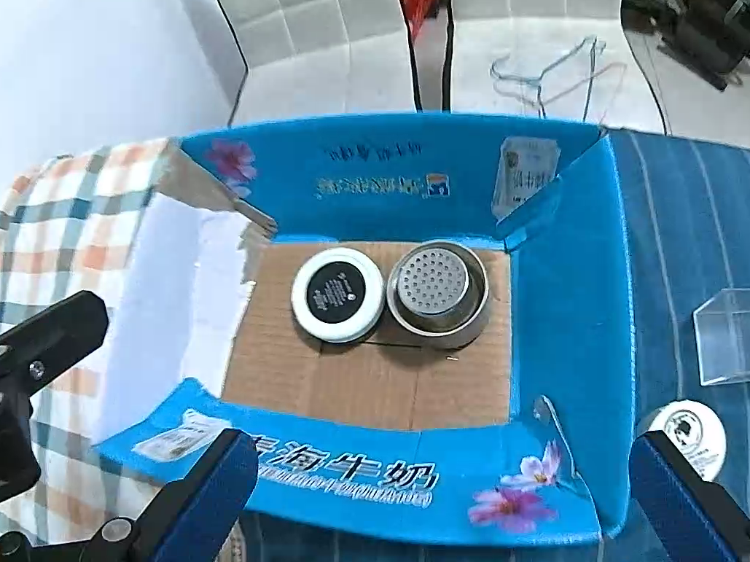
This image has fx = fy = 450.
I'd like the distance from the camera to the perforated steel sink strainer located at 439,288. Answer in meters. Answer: Roughly 0.285 meters.
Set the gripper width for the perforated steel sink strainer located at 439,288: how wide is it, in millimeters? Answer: Close to 69 millimeters.
